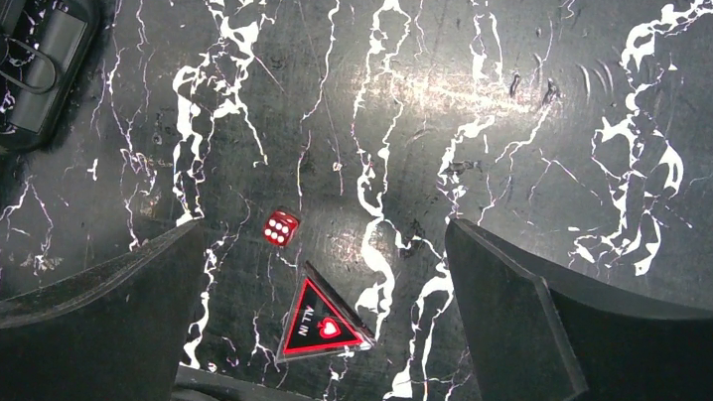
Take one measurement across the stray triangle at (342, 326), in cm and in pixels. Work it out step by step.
True size ≈ 5.7 cm
Edge pixels: (290, 311), (372, 335)
Size in the image = √((372 − 290)² + (335 − 311)²) = 85 px
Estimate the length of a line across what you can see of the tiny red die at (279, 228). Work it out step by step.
True size ≈ 2.1 cm
Edge pixels: (272, 243), (287, 214)
Size in the image = √((287 − 272)² + (243 − 214)²) = 33 px
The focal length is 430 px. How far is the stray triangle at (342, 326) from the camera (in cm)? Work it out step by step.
Depth = focal length × true size / size in the image = 430 × 5.7 / 85 = 28.8 cm
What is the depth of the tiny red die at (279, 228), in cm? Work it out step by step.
Depth = focal length × true size / size in the image = 430 × 2.1 / 33 = 27.4 cm
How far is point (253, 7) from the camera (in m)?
0.29
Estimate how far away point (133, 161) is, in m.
0.31
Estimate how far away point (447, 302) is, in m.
0.28
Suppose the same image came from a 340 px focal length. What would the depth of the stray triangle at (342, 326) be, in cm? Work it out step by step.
Depth = focal length × true size / size in the image = 340 × 5.7 / 85 = 22.8 cm
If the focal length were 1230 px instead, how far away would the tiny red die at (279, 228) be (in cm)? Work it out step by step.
Depth = focal length × true size / size in the image = 1230 × 2.1 / 33 = 78.3 cm
